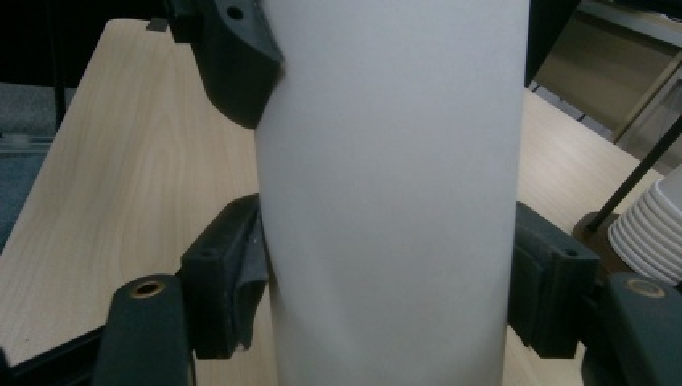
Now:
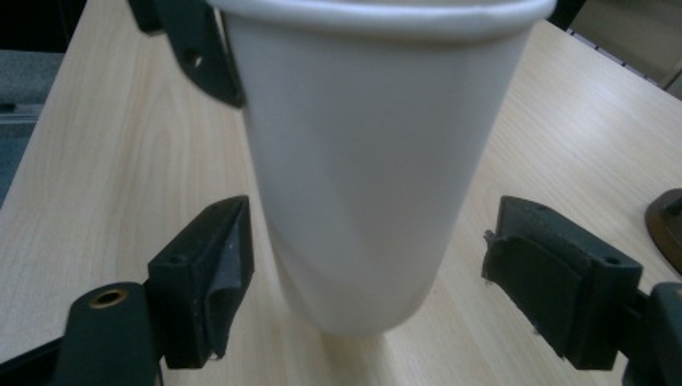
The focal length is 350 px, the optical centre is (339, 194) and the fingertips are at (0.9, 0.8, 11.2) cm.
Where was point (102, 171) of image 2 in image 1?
[108, 185]
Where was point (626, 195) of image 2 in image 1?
[557, 216]
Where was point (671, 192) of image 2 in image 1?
[592, 213]
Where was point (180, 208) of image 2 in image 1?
[176, 219]
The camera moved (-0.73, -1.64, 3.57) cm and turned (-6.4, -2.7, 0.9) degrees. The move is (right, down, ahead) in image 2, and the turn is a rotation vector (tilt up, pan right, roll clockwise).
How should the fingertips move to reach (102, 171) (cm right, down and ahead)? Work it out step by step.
Same point in image 1: (108, 185)
Lens distortion: small
Corrected for the turn = (108, 185) rotated by (6.4, 2.7, -0.9) degrees = (129, 150)
Parallax in x = 129 - 102 = 27 px
Pixels from centre = 129 - 339 = -210 px
Depth = (focal length * move right - pixels from centre * move ahead) / parallax = (350 * (-0.73) - (-210) * 3.57) / 27 = (-255.5 - (-749.7)) / 27 = 494.2 / 27 = 18.3 cm
Right of the camera = (x - centre x) * depth / focal length = (102 - 339) * 18.3 / 350 = -12.4 cm
Down from the camera = (y - centre y) * depth / focal length = (171 - 194) * 18.3 / 350 = -1.2 cm
From the fingertips = (right, down, depth) - fingertips = (-12.4, -1.2, 18.3) - (0.9, 0.8, 11.2) = (-13.3, -2.0, 7.1) cm
Is that point where the fingertips would close? no
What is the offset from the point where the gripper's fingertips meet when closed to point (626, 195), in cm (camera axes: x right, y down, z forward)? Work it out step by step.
Same point in image 1: (557, 216)
Lens distortion: small
Corrected for the turn = (557, 216) rotated by (6.4, 2.7, -0.9) degrees = (581, 173)
Parallax in x = 581 - 626 = -45 px
Pixels from centre = 581 - 339 = 242 px
Depth = (focal length * move right - pixels from centre * move ahead) / parallax = (350 * (-0.73) - 242 * 3.57) / (-45) = (-255.5 - 863.94) / (-45) = -1119.44 / (-45) = 24.9 cm
Right of the camera ~ 20.7 cm
Down from the camera ~ 0.1 cm
From the fingertips = (right, down, depth) - fingertips = (20.7, 0.1, 24.9) - (0.9, 0.8, 11.2) = (19.8, -0.7, 13.7) cm
Is that point where the fingertips would close? no
